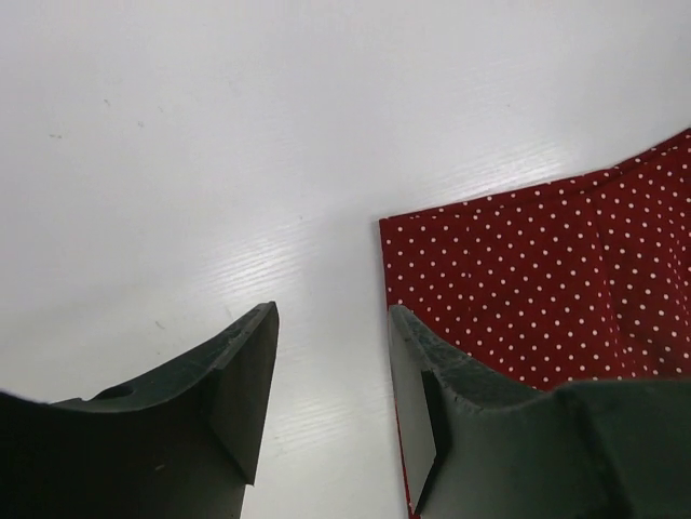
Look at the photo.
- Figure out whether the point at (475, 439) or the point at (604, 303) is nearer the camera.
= point at (475, 439)
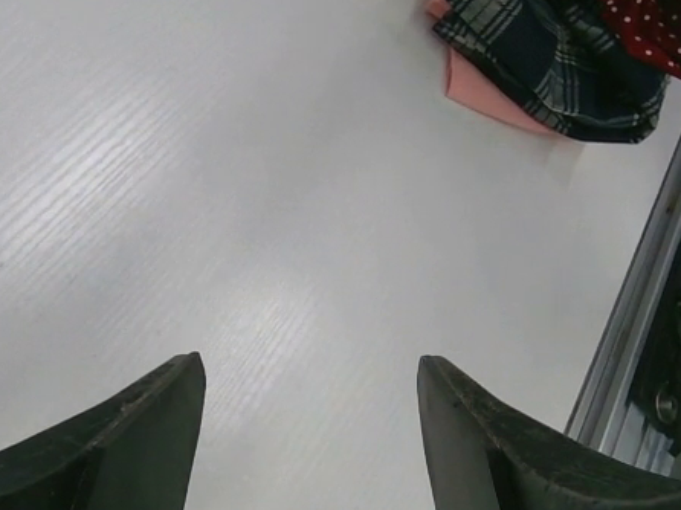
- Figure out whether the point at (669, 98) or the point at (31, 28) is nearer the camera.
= point at (31, 28)
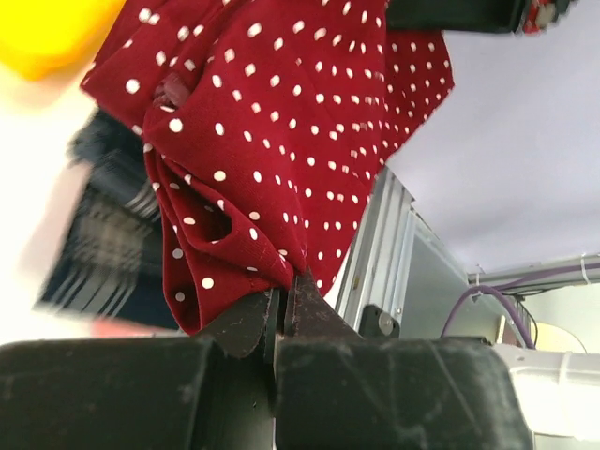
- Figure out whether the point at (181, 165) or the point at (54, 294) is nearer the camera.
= point at (181, 165)
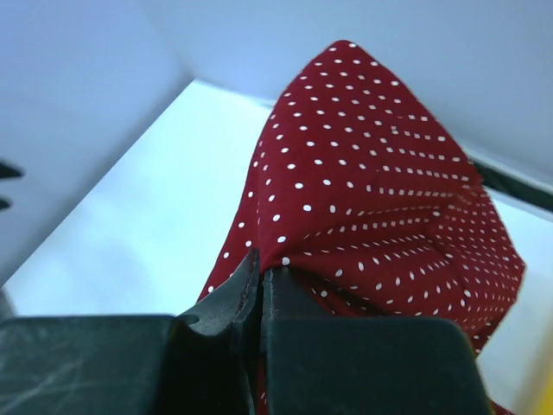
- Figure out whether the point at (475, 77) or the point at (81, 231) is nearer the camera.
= point at (475, 77)
